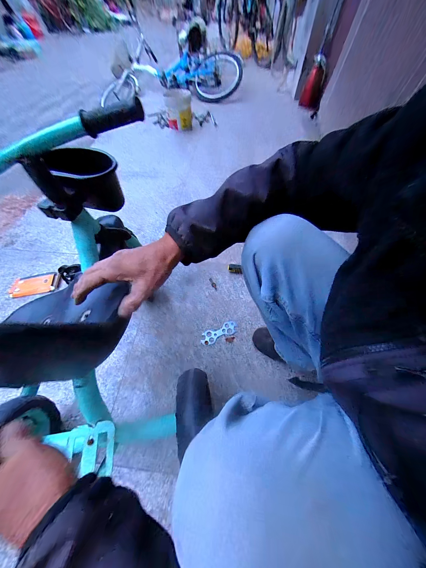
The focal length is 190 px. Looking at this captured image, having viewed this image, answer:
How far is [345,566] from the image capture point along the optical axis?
0.14 meters

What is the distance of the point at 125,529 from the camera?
0.546 feet

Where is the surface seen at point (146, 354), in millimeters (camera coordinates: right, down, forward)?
(-202, 214, 577)

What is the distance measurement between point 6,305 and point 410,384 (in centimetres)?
105.2

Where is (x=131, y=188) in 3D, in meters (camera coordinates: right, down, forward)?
(-0.436, -0.508, 1.002)

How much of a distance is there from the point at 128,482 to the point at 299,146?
2.392 feet

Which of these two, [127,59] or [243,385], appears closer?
[243,385]

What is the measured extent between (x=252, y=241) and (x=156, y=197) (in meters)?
0.87

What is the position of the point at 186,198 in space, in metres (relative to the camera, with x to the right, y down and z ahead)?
(-0.142, -0.460, 1.007)

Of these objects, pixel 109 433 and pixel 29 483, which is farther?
pixel 109 433

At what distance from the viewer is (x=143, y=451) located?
1.490 ft

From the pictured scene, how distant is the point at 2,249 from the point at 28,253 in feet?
0.39

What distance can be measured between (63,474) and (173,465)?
386 mm

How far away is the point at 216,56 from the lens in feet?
4.66

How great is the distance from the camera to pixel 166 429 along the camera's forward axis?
40.6 centimetres

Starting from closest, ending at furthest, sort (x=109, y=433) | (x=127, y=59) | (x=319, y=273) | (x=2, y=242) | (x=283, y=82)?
(x=319, y=273)
(x=109, y=433)
(x=2, y=242)
(x=127, y=59)
(x=283, y=82)

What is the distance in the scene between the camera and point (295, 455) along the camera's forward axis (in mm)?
175

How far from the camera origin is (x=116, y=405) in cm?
50.5

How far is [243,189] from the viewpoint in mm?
277

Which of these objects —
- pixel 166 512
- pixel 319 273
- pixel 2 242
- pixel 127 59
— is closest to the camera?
pixel 319 273

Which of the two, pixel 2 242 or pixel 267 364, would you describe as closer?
pixel 267 364

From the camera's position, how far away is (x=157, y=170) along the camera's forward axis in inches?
42.93

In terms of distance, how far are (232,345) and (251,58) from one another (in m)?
2.55
